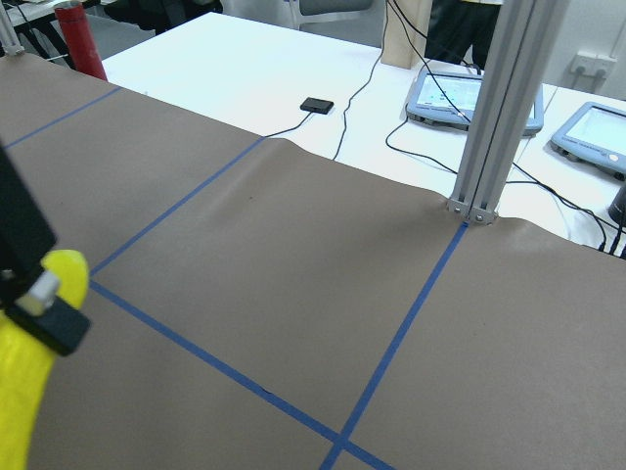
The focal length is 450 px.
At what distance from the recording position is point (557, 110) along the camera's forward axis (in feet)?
3.526

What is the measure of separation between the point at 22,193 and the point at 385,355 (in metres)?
0.423

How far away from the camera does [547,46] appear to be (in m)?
0.475

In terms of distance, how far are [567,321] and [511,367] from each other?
10.2 centimetres

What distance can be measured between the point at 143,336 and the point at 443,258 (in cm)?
39.4

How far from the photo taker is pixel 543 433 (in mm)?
442

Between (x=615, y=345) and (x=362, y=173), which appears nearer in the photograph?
(x=615, y=345)

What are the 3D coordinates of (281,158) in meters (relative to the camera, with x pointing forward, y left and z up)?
(0.785, 0.056, 0.131)

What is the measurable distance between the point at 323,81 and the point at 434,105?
318 mm

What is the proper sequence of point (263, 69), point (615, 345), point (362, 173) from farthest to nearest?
1. point (263, 69)
2. point (362, 173)
3. point (615, 345)

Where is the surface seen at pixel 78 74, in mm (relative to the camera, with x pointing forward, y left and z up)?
(1043, 544, 367)

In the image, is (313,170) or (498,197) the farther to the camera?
(313,170)

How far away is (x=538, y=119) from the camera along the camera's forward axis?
3.292 feet

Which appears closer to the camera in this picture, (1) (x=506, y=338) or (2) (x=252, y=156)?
(1) (x=506, y=338)

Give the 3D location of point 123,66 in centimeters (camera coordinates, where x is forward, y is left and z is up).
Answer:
(130.5, 54.9, 48.5)

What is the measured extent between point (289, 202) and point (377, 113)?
0.493 meters

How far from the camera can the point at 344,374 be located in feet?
1.621

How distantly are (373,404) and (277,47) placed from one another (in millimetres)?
1184

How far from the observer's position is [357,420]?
0.458m

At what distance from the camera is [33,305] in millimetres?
163

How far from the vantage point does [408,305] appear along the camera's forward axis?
557 millimetres

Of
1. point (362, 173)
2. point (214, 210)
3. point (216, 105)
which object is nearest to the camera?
point (214, 210)

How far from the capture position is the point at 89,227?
675 millimetres
